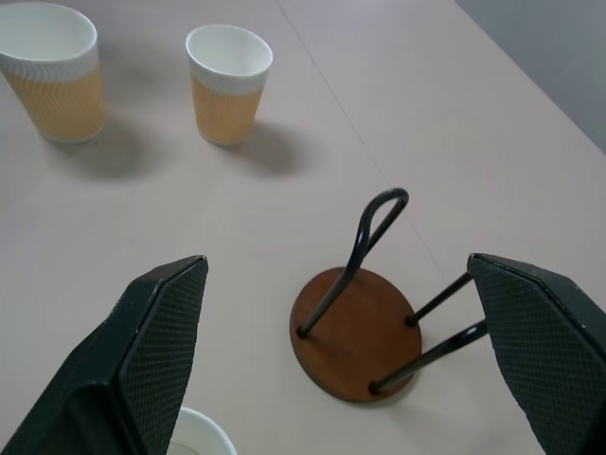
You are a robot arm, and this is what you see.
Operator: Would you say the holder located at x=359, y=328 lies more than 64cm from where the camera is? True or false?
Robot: False
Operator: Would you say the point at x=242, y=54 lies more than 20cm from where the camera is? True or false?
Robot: True
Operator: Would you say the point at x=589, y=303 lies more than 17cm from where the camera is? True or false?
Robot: False
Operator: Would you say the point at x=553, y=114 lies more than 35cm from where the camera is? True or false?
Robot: True
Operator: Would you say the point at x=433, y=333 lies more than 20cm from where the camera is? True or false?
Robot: True
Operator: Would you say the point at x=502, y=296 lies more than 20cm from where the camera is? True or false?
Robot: False
